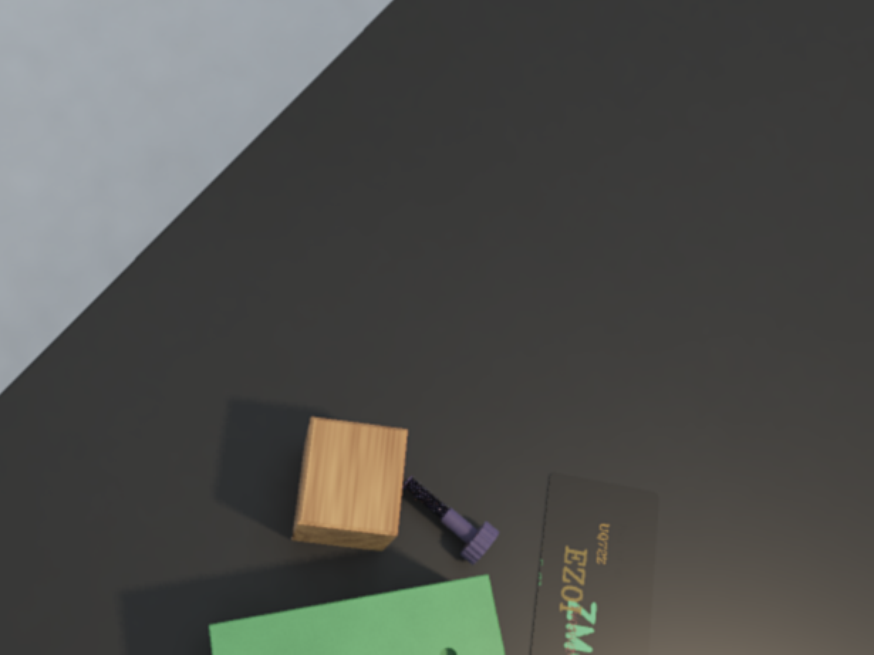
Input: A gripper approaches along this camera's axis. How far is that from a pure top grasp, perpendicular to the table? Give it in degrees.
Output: 22
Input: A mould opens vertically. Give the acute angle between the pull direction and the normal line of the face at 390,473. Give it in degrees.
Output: 0
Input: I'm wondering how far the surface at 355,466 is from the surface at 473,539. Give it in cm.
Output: 7.0
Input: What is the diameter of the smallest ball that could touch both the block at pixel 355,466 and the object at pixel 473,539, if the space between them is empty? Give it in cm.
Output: 0.5
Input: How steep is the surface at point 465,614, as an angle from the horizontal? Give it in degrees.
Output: 0
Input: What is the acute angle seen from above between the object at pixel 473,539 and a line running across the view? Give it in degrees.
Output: 39
